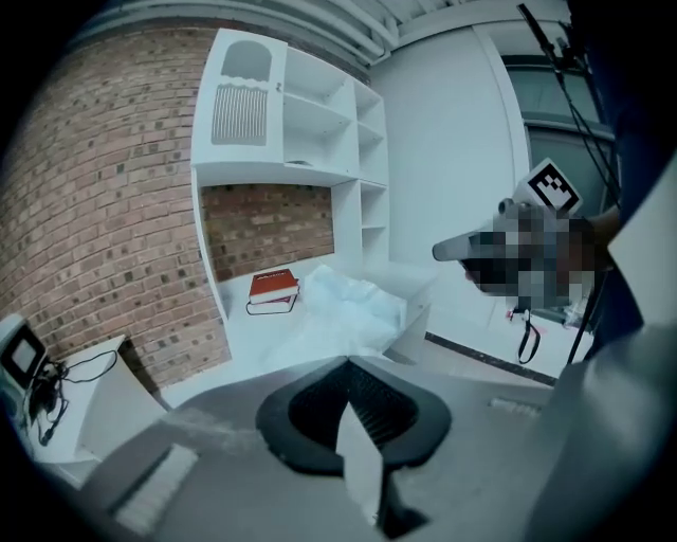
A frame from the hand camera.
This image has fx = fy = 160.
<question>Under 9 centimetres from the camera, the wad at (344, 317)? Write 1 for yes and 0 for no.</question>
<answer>0</answer>
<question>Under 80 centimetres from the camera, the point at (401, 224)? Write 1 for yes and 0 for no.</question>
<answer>0</answer>
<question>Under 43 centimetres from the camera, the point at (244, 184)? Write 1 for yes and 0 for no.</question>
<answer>0</answer>
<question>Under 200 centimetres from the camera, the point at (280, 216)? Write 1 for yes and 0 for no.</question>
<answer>1</answer>
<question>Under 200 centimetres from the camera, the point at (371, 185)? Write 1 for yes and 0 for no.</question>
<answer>1</answer>
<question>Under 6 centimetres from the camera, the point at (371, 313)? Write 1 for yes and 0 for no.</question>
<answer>0</answer>
